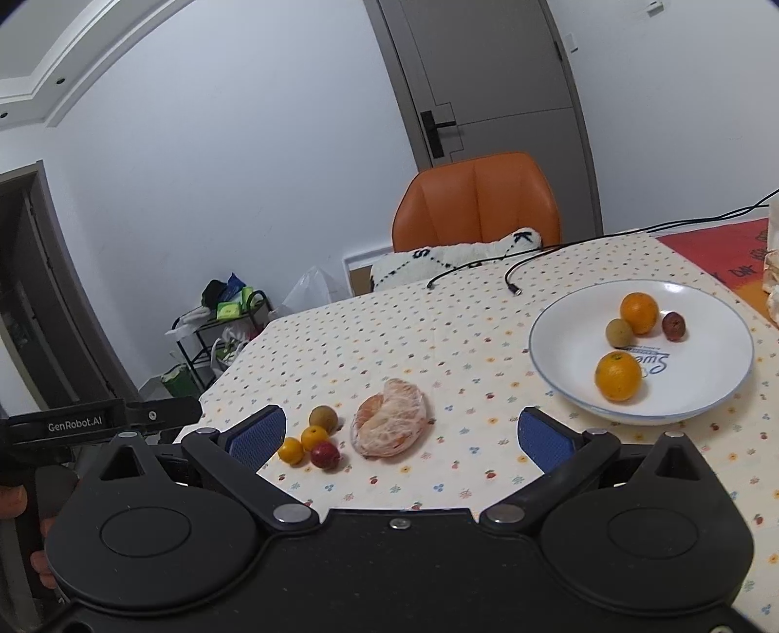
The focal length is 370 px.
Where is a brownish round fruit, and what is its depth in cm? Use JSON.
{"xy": [323, 418], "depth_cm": 32.3}
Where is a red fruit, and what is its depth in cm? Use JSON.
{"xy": [325, 456], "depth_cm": 27.7}
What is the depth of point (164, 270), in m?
1.966
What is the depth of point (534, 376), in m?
0.315
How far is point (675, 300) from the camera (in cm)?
29.1
